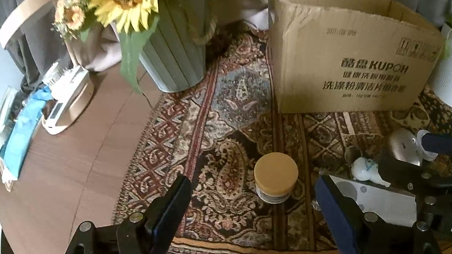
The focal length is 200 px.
camera frame: the location of the open cardboard box at 347,50 relative to the tan lid at 275,177, as left/right, up/down, forward/back distances? In cm, please. right: 8; up: 12; forward: 1
For grasp planning: is the width of the tan lid more than 2 cm? yes
